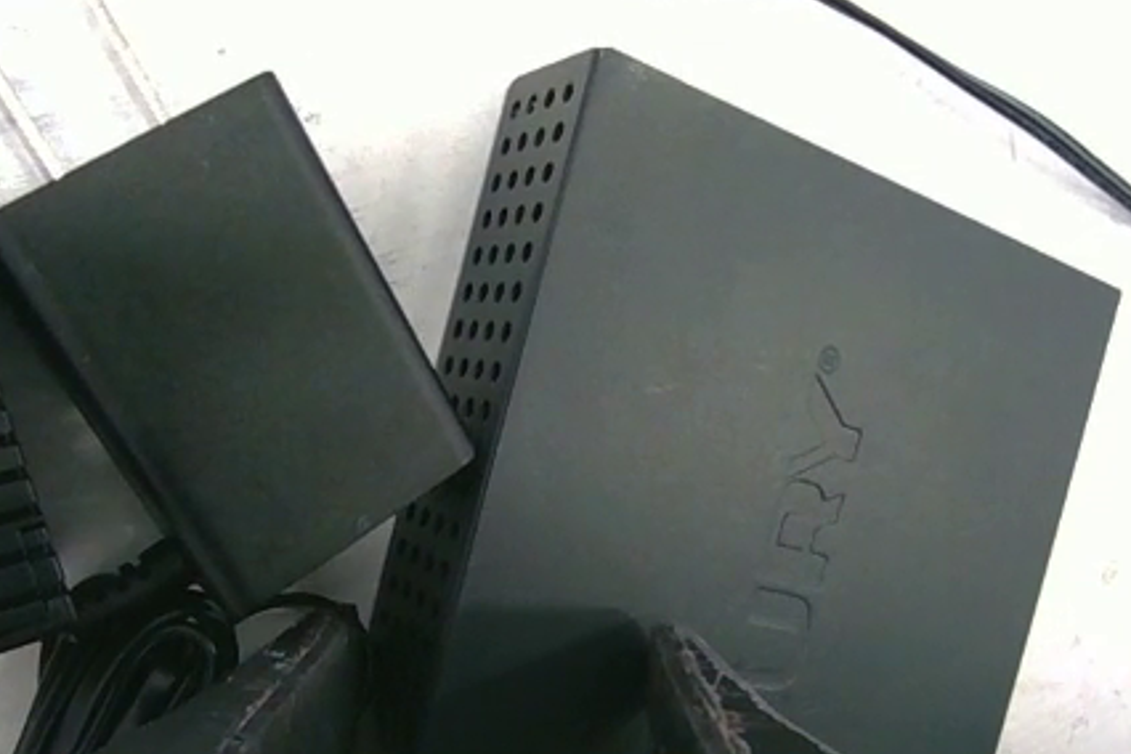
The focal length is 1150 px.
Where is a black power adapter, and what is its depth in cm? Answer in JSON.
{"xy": [189, 264], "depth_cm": 12.0}
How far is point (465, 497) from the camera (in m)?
0.141
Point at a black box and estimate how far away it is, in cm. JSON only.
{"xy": [765, 362], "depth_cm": 15.2}
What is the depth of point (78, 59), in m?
0.134
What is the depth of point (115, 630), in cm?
12.8
